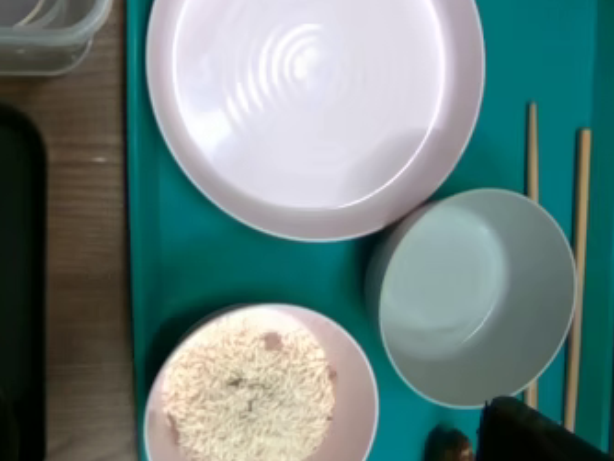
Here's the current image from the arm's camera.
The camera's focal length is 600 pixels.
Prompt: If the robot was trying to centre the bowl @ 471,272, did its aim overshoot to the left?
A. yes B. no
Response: A

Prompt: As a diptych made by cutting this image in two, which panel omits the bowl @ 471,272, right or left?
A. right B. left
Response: B

